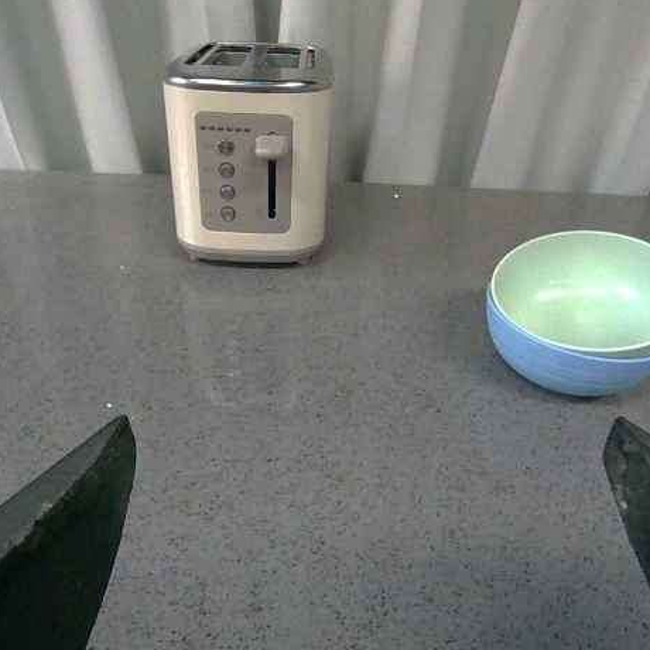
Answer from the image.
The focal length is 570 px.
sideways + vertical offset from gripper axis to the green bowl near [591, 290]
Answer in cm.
right: 21.9, then down: 13.9

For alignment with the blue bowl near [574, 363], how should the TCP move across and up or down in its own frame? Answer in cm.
right: 16.2, then down: 13.8

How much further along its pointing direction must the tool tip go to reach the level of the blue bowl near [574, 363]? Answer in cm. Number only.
22.3

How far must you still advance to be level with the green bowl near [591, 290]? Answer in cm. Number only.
33.0

